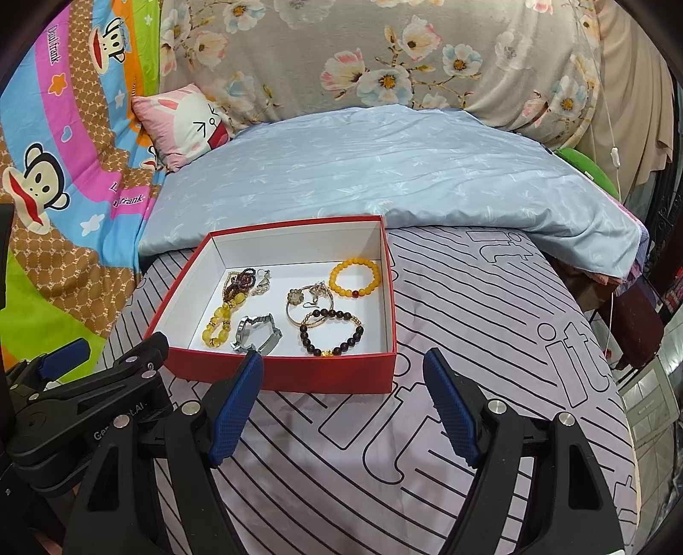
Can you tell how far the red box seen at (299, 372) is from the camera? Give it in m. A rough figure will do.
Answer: 0.19 meters
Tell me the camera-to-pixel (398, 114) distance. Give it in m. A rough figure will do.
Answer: 0.83 meters
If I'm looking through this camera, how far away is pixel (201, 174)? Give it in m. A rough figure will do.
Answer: 0.60 meters
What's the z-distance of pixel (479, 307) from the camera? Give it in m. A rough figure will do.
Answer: 0.26 meters
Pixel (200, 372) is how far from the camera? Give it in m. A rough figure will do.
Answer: 0.21 meters
